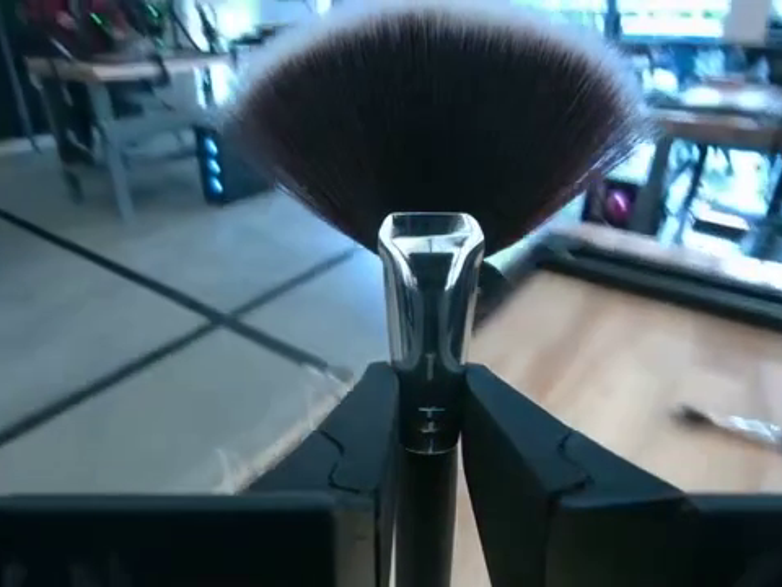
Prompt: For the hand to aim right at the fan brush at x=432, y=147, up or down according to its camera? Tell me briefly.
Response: Up from the camera's view.

